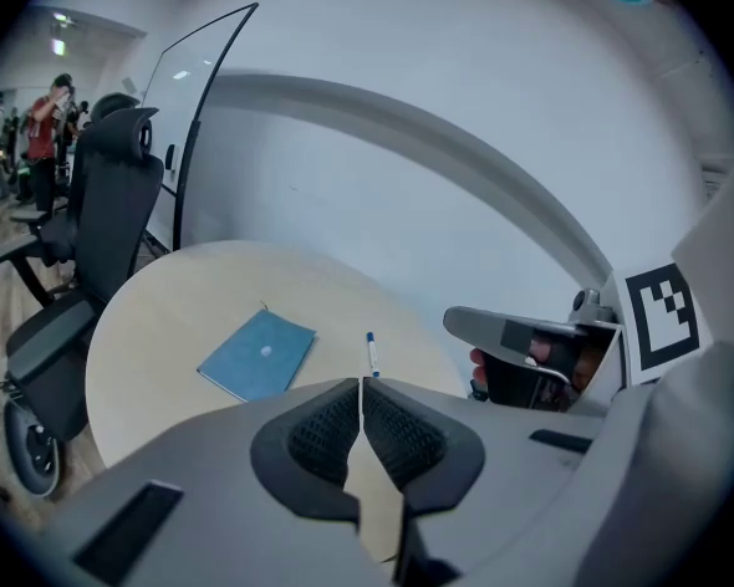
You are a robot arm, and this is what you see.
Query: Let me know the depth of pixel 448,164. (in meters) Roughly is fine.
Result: Pixel 448,164 sits about 0.69 m away.
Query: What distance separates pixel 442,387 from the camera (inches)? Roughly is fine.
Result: The depth is 20 in.
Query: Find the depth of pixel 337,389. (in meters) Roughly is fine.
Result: Depth: 0.10 m.
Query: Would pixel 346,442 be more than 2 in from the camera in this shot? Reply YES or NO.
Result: YES
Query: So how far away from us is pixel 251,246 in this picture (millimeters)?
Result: It's about 695 mm away.
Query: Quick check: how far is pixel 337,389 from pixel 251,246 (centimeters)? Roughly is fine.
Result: That's roughly 80 cm.
